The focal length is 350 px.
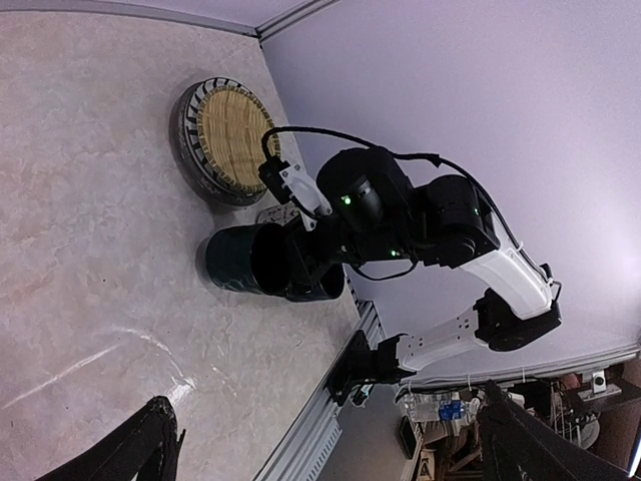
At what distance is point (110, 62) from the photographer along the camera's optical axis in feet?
1.220

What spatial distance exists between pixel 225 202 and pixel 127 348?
0.821 ft

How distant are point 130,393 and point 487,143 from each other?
74.4 cm

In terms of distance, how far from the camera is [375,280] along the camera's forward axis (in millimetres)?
890

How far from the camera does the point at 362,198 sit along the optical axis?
30.0 cm

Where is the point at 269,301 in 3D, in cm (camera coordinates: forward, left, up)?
(57.0, 8.4, -9.7)

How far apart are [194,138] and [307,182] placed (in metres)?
0.182

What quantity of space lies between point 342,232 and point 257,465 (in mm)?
370

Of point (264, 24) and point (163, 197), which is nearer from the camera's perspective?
point (163, 197)

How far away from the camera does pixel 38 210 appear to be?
10.87 inches

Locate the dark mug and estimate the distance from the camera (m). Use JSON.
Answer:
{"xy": [240, 263], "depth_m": 0.397}

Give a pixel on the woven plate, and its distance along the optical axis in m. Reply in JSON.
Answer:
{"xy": [234, 130], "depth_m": 0.529}

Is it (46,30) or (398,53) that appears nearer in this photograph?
(46,30)

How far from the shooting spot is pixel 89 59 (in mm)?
342

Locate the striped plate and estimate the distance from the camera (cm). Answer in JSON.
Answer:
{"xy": [186, 110], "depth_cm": 44.9}

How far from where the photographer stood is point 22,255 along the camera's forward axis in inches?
10.02

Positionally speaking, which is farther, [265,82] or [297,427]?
[265,82]

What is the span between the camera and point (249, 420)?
1.524 feet

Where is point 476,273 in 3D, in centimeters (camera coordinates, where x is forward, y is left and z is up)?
(35.6, -16.6, -3.4)

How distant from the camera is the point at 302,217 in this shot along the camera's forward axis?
38.8 centimetres
